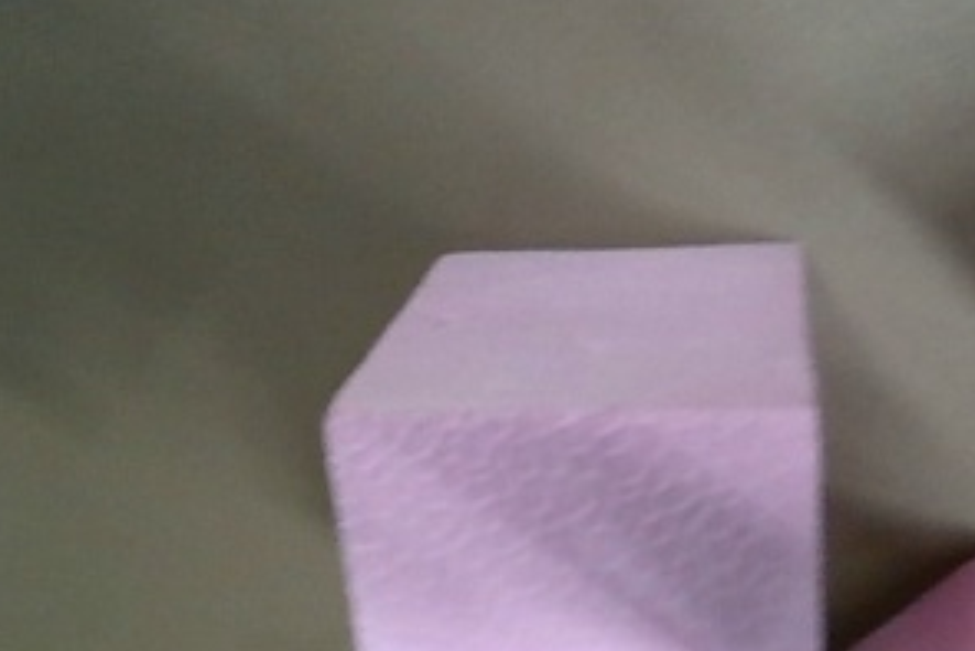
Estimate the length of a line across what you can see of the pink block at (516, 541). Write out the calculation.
Real size ≈ 5.8 cm
Endpoints: (344, 546), (816, 533)
Size in the image = √((816 - 344)² + (546 - 533)²) = 472 px
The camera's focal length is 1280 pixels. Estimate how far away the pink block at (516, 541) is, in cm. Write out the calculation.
Depth = focal length · real size / size in the image = 1280 · 5.8 / 472 = 15.7 cm
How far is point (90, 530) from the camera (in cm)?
23.8
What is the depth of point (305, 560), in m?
0.234
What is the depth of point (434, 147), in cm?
20.8
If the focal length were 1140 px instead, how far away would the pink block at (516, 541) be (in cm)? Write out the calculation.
Depth = focal length · real size / size in the image = 1140 · 5.8 / 472 = 14.0 cm
